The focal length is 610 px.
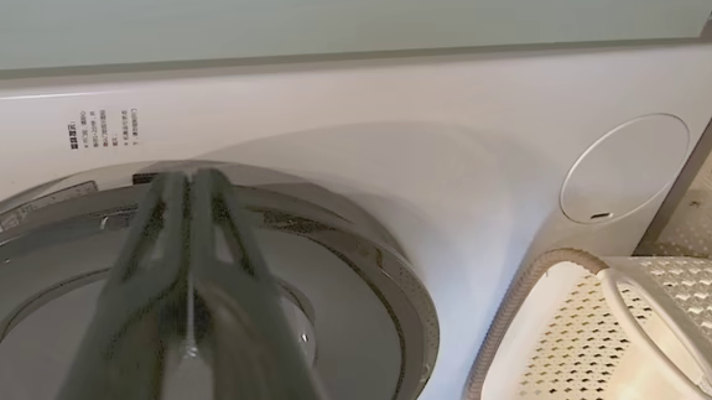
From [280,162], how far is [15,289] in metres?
0.207

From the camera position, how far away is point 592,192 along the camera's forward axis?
0.551 metres

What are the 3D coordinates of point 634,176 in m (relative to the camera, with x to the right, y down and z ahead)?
(0.218, -0.022, 0.556)

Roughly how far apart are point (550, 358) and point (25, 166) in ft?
1.751

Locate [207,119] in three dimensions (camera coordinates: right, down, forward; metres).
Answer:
(-0.093, -0.050, 0.375)

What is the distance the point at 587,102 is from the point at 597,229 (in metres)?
0.148

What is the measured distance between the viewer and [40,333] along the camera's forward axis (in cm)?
44.6

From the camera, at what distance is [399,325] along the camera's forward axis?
0.523 metres

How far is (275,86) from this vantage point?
0.376 metres

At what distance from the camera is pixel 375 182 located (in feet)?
1.518

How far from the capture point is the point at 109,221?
36.0cm

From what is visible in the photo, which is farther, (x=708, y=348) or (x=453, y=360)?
(x=453, y=360)

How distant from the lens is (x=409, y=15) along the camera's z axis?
0.378m

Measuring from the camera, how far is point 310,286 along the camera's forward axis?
0.473m

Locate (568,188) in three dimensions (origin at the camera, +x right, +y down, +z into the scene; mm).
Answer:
(163, -11, 539)

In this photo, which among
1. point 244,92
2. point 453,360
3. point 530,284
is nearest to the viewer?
point 244,92

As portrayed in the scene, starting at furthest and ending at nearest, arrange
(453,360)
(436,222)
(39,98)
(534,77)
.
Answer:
(453,360) > (436,222) > (534,77) > (39,98)

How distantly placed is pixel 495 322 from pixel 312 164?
29.4 centimetres

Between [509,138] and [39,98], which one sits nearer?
[39,98]

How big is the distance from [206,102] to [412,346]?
289mm

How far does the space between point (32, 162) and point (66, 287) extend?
0.350ft

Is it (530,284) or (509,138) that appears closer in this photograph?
(509,138)

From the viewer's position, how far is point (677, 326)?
1.535 feet
